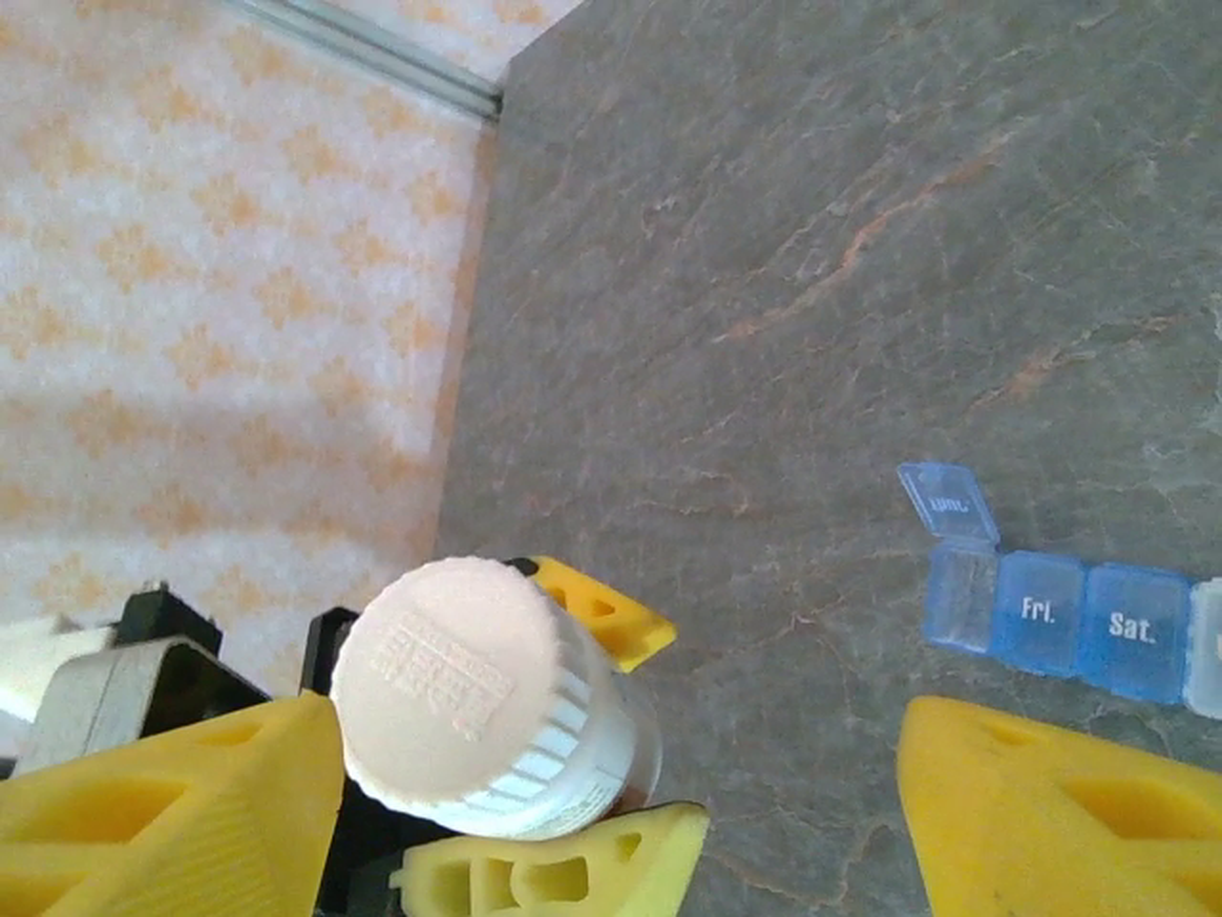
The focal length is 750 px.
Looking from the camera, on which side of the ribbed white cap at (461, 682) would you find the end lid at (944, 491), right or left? Right
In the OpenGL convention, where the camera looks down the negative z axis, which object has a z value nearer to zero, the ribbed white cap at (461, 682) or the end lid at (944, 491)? The ribbed white cap
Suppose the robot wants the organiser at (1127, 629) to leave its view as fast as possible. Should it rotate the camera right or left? Left
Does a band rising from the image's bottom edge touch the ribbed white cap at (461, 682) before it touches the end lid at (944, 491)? Yes
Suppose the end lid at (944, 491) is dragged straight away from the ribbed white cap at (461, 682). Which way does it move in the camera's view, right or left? Right
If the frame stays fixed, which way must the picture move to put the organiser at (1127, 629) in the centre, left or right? Left
